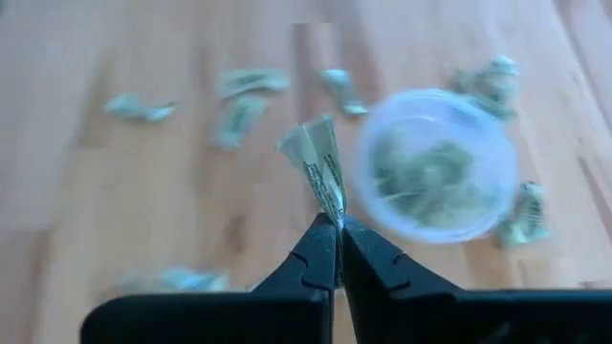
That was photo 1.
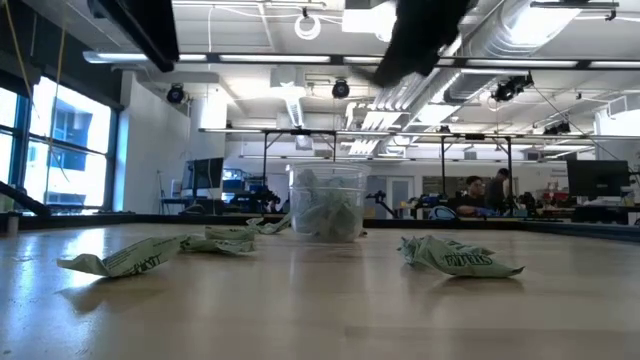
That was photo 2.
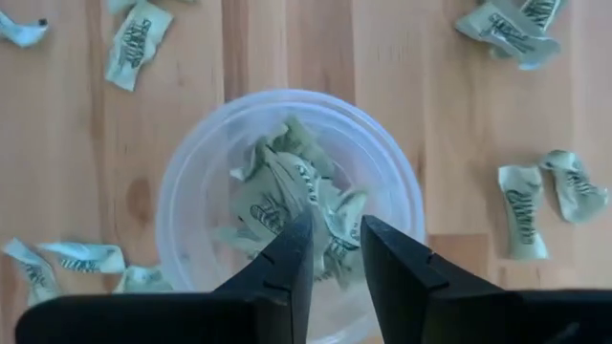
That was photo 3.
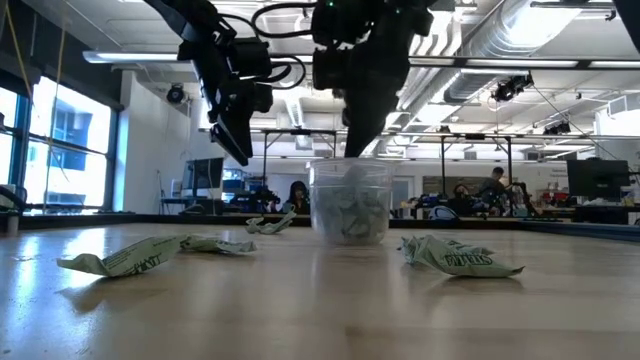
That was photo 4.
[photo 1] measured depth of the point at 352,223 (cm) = 10
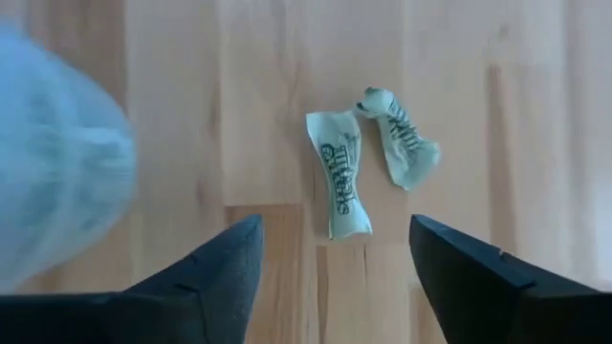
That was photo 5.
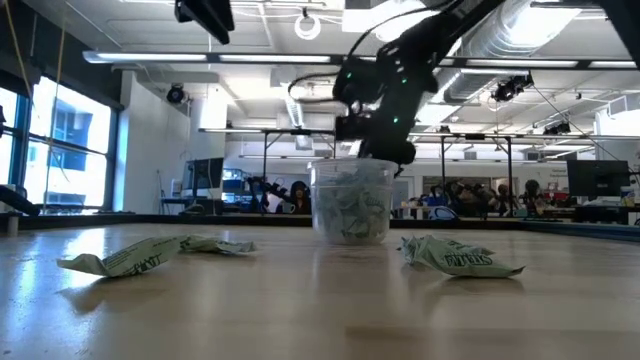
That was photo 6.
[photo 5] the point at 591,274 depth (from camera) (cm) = 16
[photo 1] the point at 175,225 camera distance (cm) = 27
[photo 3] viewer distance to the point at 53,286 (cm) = 22
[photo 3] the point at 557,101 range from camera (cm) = 19
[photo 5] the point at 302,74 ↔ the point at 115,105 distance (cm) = 9
